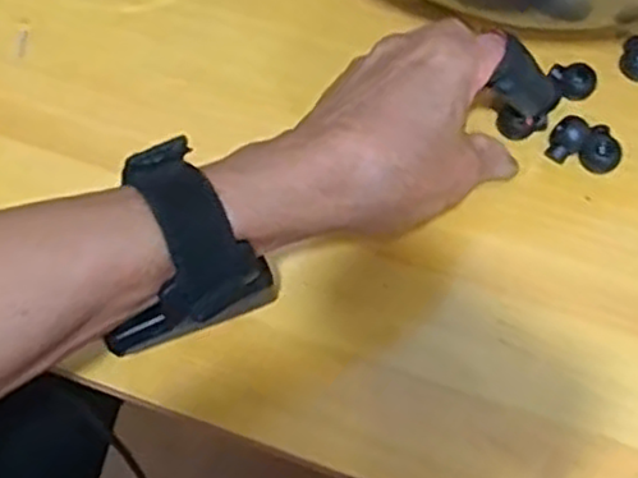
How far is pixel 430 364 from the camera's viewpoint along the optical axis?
359 millimetres

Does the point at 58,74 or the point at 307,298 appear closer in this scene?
the point at 307,298

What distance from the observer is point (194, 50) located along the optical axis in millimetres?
441

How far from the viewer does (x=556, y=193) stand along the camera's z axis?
39.2 cm

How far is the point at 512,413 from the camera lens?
34.8 cm

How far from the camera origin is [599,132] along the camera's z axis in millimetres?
393

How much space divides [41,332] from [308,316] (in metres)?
0.138

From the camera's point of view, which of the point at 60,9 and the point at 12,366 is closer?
the point at 12,366

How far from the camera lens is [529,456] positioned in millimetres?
339

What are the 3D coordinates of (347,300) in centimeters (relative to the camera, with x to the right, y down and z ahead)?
(1.2, 2.7, 37.2)

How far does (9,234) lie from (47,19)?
0.224 metres

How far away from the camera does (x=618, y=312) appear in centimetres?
36.6

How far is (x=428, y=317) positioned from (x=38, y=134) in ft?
0.706

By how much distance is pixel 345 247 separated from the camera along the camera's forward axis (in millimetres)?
379

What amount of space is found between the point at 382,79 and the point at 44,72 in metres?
0.208

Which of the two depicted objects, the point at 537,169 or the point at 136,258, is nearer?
the point at 136,258

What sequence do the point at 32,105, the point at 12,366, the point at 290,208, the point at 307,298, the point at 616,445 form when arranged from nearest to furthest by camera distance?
the point at 12,366
the point at 290,208
the point at 616,445
the point at 307,298
the point at 32,105

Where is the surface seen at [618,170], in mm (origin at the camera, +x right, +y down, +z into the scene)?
(138, -32, 397)

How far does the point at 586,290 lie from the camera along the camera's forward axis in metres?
0.372

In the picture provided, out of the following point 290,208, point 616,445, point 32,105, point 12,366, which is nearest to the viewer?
point 12,366

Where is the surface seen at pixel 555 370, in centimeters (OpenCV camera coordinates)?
(9.8, 5.4, 35.6)

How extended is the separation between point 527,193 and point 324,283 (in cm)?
10.3

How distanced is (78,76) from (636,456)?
318 millimetres
